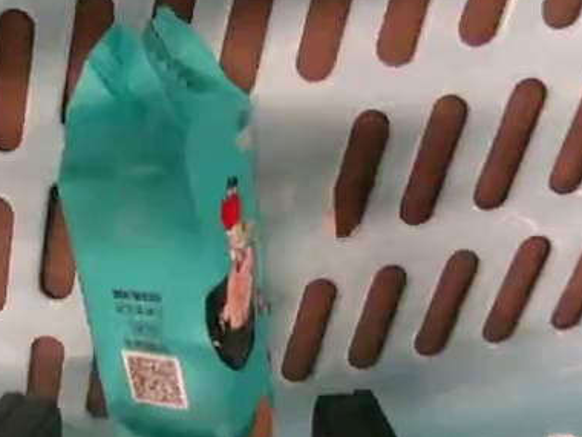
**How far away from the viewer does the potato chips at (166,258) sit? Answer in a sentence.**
From the viewpoint of this photo, the potato chips at (166,258) is 12.7 cm away.

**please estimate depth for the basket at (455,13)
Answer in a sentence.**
The basket at (455,13) lies at roughly 15.7 cm from the camera.

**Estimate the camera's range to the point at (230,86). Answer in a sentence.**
The estimated depth of the point at (230,86) from the camera is 13.6 cm.

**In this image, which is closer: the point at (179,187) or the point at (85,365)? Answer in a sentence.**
Comparing the point at (179,187) and the point at (85,365), the smaller distance from the camera belongs to the point at (179,187).

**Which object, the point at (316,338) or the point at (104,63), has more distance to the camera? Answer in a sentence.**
Comparing the point at (316,338) with the point at (104,63), the object at greater depth is the point at (316,338).

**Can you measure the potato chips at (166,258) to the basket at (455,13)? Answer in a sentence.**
The vector from the potato chips at (166,258) to the basket at (455,13) has a length of 9.8 cm.

